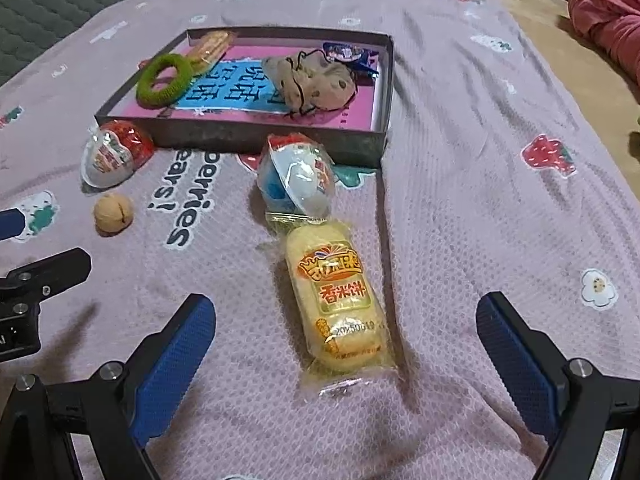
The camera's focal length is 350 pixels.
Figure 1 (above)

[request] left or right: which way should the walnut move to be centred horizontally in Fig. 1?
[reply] right
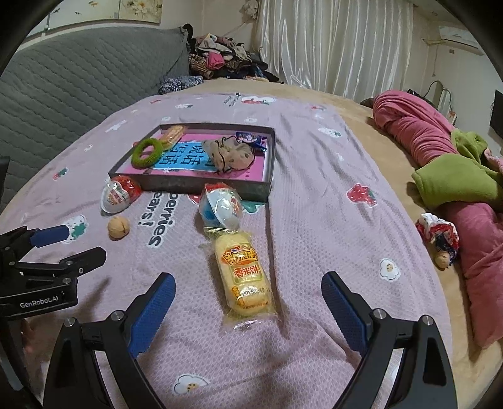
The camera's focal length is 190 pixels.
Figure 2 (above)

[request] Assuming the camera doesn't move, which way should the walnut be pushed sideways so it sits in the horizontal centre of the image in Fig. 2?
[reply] right
